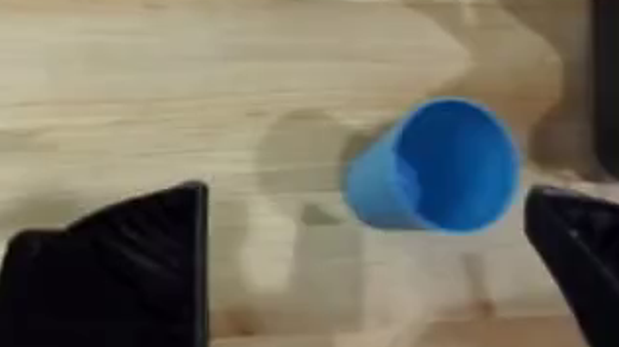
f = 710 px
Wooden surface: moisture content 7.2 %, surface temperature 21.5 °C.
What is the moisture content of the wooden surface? The moisture content of the wooden surface is 7.2 %.
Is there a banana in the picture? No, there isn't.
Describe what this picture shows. A blue cup is on a light wooden surface, with dark gripper parts at the lower corners and another dark object at the upper right edge.
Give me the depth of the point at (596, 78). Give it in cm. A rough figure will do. Depth: 52 centimeters.
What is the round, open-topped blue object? A blue cup
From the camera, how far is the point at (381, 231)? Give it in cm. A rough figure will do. Approximately 50 centimeters.
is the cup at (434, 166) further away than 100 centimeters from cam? no
